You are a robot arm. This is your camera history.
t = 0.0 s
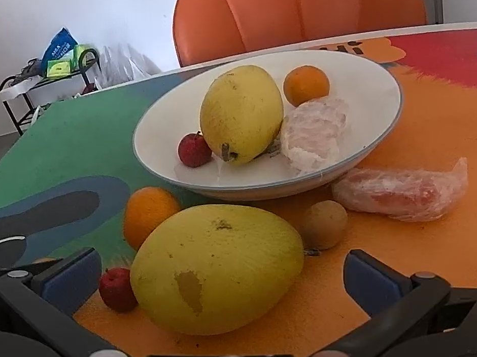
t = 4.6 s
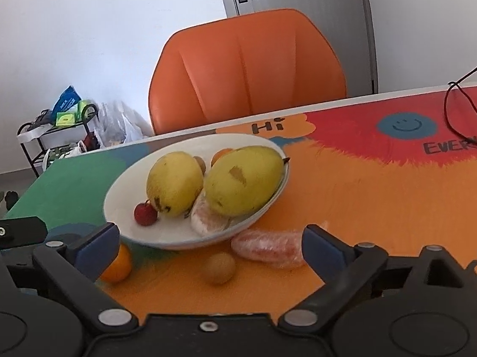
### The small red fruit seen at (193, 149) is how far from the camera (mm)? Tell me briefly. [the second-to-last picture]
Along the camera's viewing axis, the small red fruit seen at (193, 149) is 277 mm out.

